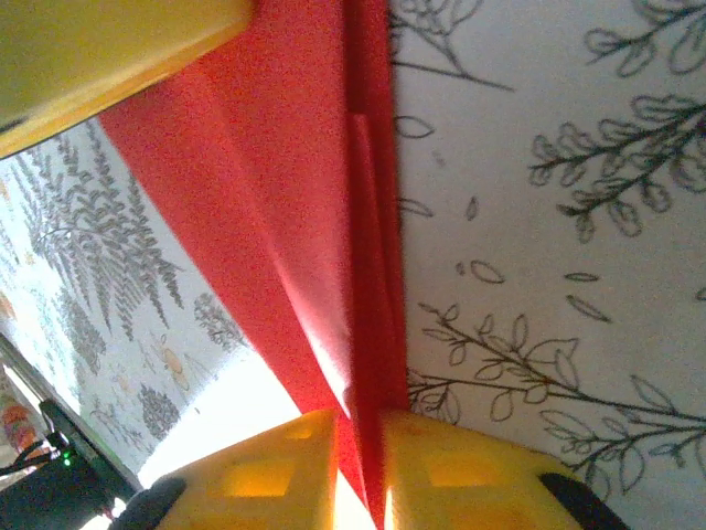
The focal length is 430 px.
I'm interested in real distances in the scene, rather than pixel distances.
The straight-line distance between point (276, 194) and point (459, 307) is 4 cm.
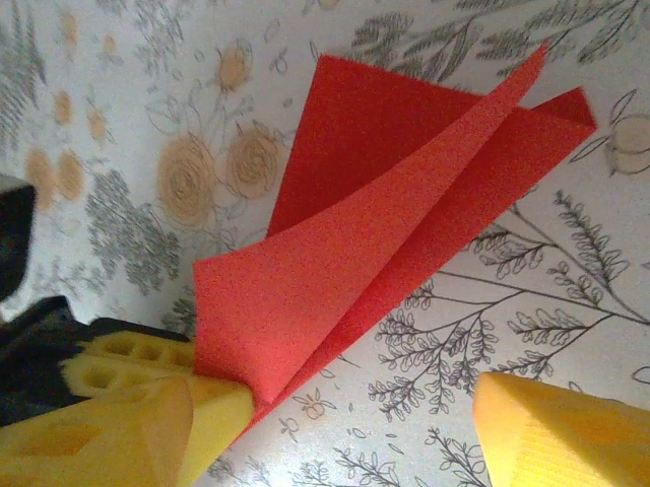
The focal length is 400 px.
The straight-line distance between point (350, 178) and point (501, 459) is 9 cm.
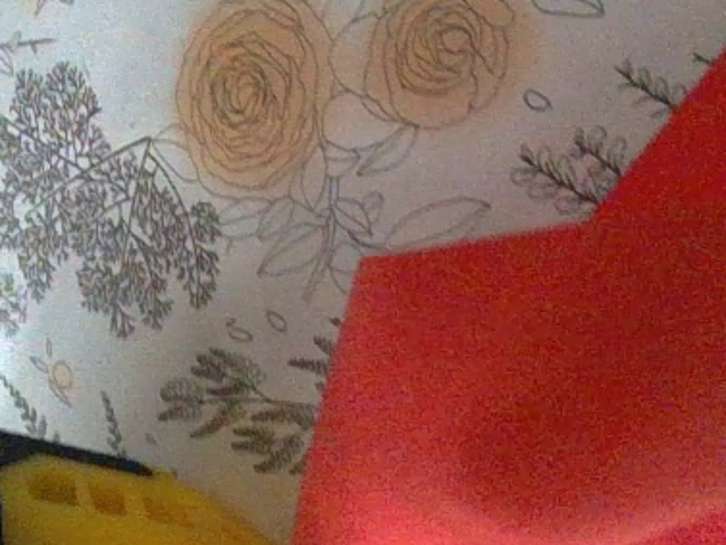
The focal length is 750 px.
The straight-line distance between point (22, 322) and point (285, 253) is 9 cm.
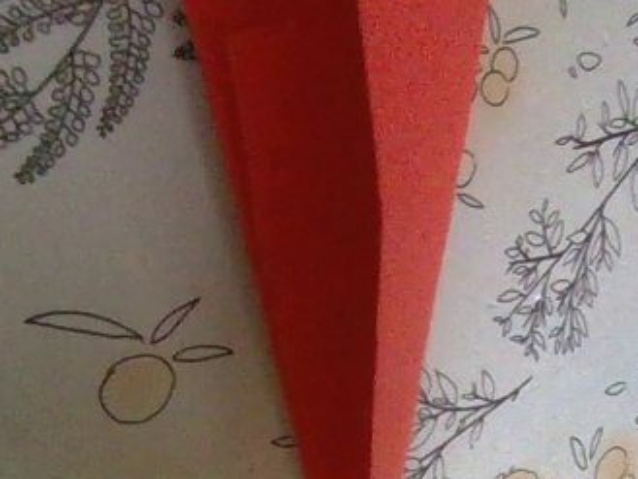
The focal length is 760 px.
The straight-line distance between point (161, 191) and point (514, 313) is 6 cm.
